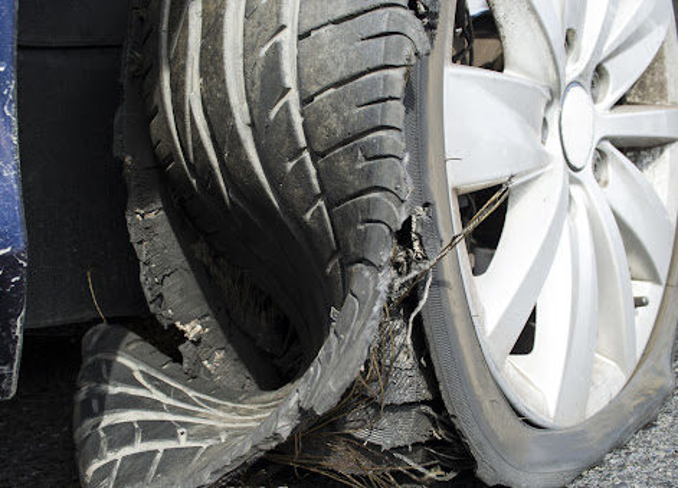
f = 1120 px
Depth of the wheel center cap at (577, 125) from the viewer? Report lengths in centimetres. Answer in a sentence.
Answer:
The wheel center cap at (577, 125) is at a depth of 84.0 cm.
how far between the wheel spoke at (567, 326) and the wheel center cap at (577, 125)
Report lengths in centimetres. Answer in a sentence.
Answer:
The estimated distance from the wheel center cap at (577, 125) to the wheel spoke at (567, 326) is 15.2 cm.
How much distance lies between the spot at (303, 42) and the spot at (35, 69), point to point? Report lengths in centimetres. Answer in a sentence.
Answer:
The direct distance between the spot at (303, 42) and the spot at (35, 69) works out to 24.6 cm.
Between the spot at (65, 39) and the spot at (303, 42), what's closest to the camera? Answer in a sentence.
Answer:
Looking at the spot at (65, 39) and the spot at (303, 42), what sits nearer the lens is the spot at (303, 42).
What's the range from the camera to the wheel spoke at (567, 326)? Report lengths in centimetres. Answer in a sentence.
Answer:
Seen from the camera, the wheel spoke at (567, 326) lies at a depth of 81.3 cm.
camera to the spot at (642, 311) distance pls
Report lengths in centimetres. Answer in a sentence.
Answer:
From the viewpoint of this photo, the spot at (642, 311) is 96.6 cm away.
